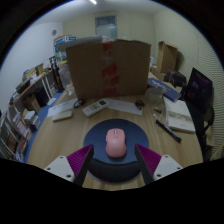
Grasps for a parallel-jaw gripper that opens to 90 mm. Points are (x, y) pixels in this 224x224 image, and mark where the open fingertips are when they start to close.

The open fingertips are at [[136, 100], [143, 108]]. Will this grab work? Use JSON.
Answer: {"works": false, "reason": "slips"}

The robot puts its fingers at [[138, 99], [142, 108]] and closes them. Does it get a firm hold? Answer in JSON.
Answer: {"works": false, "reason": "slips"}

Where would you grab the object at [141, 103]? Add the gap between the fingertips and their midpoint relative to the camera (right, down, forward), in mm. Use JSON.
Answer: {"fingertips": [[133, 102], [146, 106]], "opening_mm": 72, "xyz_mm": [142, -37, 434]}

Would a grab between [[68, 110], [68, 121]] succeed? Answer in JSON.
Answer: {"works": true}

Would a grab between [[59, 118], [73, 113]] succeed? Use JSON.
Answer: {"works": false, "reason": "finger_hits_object"}

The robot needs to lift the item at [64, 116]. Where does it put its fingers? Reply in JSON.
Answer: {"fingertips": [[60, 121], [61, 112]]}

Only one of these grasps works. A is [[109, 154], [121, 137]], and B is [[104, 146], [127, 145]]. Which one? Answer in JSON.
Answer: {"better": "B", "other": "too_narrow"}

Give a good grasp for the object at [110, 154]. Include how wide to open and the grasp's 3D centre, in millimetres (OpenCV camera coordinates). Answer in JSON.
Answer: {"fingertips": [[103, 143], [127, 142]], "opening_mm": 82, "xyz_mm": [12, 105, 278]}

